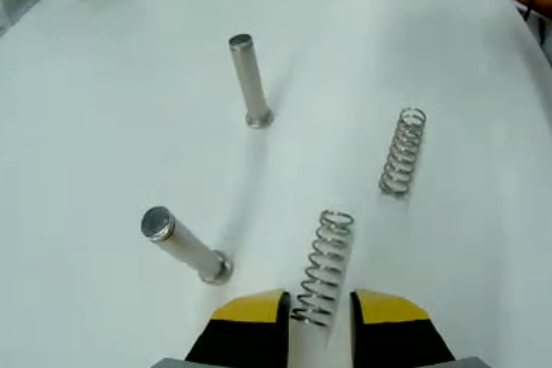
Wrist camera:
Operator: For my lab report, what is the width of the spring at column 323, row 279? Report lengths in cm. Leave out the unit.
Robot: 1.6
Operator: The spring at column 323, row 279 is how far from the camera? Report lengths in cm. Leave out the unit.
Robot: 12.9
